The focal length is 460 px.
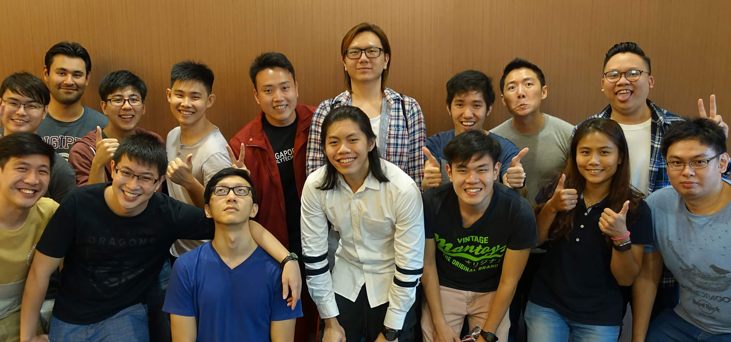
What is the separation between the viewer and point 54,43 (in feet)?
9.32

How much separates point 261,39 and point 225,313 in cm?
169

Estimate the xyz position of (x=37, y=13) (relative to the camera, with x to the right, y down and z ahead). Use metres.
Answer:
(-2.07, -0.99, 2.81)

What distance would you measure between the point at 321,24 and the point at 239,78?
616 millimetres

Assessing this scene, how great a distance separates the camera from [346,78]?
2420mm

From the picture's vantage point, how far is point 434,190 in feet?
6.74

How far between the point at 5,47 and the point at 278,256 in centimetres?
244

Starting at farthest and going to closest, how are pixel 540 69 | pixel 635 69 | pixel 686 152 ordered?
pixel 540 69 → pixel 635 69 → pixel 686 152

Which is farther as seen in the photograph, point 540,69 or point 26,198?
point 540,69

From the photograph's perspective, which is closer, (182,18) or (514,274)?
(514,274)

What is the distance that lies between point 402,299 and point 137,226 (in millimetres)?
1153

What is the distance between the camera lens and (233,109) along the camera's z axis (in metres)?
2.89

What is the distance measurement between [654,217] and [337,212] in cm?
138

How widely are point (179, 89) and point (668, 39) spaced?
2776 mm

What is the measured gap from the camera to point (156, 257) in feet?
6.59

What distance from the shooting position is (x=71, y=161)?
91.2 inches

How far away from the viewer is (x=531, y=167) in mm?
2389

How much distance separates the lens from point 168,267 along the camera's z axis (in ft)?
7.60

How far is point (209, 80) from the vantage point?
252 cm

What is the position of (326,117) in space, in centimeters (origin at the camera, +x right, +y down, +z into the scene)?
(-17, -23, 192)

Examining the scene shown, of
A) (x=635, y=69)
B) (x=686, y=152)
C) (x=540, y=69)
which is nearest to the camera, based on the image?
(x=686, y=152)

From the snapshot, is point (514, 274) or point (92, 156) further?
point (92, 156)

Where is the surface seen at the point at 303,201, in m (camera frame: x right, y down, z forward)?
(-0.28, 0.13, 2.01)
